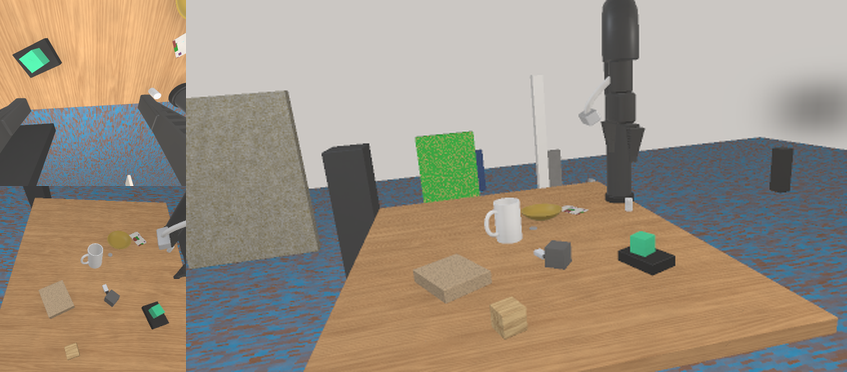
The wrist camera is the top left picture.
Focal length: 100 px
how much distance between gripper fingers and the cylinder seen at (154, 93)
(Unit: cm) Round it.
Distance is 28 cm.
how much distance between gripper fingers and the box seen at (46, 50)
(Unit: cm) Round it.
Distance is 21 cm.
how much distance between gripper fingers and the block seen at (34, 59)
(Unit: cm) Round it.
Distance is 18 cm.
